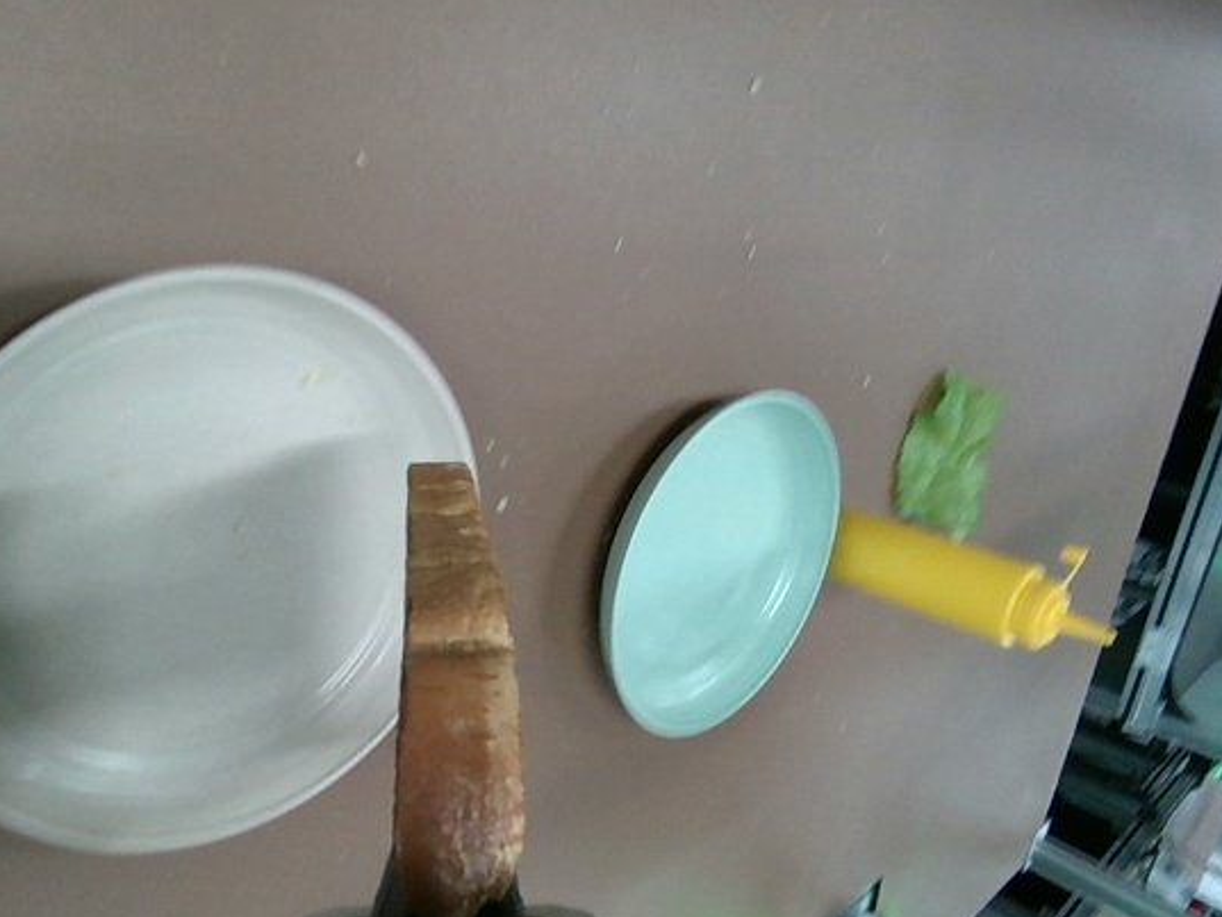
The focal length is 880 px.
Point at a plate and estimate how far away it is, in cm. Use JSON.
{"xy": [135, 585], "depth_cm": 27.7}
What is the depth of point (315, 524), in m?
0.32
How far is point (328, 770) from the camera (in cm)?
35.5
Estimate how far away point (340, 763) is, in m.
0.36
